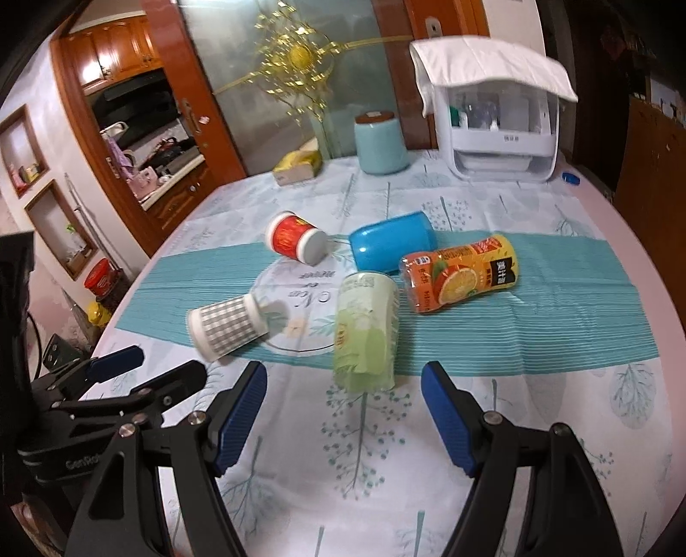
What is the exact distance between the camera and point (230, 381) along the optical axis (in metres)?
0.284

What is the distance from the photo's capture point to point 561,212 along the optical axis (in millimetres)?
337

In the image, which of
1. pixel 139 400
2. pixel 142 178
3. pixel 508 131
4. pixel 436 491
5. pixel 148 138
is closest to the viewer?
pixel 139 400

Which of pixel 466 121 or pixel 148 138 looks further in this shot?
pixel 148 138

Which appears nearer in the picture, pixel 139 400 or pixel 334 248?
pixel 139 400

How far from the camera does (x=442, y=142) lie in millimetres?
455

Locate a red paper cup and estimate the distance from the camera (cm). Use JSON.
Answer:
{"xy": [295, 238], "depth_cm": 35.1}

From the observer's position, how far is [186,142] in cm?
150.0

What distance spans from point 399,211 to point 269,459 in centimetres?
40.8

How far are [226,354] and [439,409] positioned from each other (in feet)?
0.875

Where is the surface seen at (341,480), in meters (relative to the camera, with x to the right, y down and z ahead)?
(-0.002, 0.163, 0.189)

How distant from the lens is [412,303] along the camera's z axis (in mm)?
272

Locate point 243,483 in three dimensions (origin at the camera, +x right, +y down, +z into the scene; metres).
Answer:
(-0.100, 0.188, 0.197)

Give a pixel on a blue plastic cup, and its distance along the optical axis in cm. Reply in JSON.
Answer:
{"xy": [392, 246], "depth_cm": 30.0}

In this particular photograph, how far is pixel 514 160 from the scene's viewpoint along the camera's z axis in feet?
1.290

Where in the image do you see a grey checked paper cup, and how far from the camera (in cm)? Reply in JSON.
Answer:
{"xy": [227, 327], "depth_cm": 27.3}

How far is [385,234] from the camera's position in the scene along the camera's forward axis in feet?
0.999

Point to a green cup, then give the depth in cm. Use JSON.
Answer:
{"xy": [367, 332], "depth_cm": 22.0}

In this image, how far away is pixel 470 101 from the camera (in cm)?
33.3

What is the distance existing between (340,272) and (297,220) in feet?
0.337

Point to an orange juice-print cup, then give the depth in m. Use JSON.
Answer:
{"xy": [461, 272], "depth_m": 0.242}

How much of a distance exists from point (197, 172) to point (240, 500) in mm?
1894
